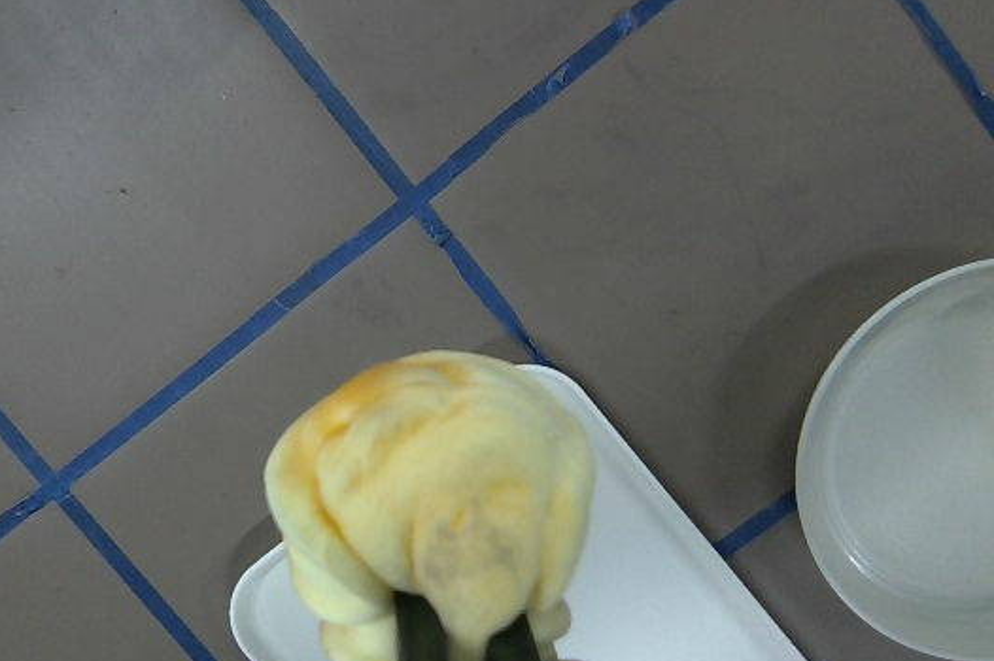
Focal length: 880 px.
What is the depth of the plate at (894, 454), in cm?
44.0
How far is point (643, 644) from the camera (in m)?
0.456
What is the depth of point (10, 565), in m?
0.467
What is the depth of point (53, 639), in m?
0.472
